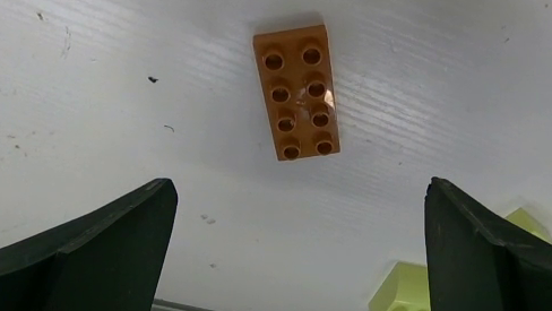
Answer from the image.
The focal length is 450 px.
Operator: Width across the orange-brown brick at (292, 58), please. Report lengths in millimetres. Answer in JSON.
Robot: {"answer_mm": 30}
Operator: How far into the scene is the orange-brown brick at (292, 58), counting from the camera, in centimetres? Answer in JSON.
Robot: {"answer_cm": 18.8}
